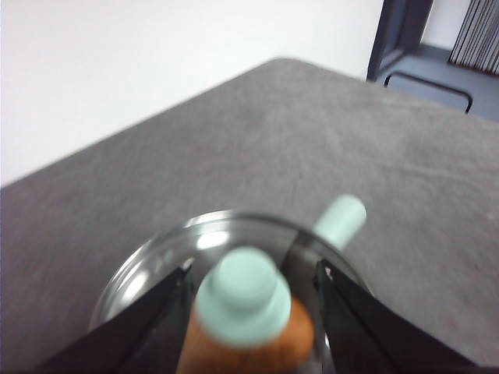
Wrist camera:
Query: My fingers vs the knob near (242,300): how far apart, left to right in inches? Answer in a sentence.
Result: The left-right offset of the knob near (242,300) with respect to the end effector is 0.2 inches left.
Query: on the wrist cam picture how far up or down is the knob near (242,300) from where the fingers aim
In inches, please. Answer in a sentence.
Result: Relative to where the jaws point in the wrist view, the knob near (242,300) is 1.4 inches down.
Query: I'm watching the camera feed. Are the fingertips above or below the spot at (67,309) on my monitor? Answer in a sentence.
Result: In the photo, the fingertips are above the spot at (67,309).
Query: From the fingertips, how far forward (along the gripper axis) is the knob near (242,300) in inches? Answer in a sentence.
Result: For the fingertips to be even with the knob near (242,300), the arm must advance 0.8 inches.
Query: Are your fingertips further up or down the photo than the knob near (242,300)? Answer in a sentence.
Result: In the photo, the fingertips appear further up.
